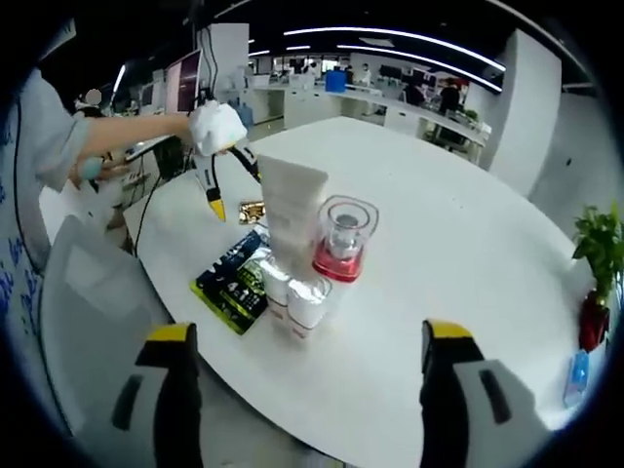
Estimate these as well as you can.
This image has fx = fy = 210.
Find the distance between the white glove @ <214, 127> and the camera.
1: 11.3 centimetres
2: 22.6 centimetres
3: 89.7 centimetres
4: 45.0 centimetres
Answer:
2: 22.6 centimetres
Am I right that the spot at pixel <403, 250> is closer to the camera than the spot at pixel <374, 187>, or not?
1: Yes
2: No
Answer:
1: Yes
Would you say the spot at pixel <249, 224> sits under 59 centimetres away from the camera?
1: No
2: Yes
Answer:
2: Yes
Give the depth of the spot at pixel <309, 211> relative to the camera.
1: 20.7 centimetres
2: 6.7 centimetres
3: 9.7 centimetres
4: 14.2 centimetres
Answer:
4: 14.2 centimetres
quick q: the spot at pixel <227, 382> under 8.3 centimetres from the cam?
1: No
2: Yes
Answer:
1: No
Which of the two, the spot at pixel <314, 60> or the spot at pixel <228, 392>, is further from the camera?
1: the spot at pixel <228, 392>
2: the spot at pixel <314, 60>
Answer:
2: the spot at pixel <314, 60>
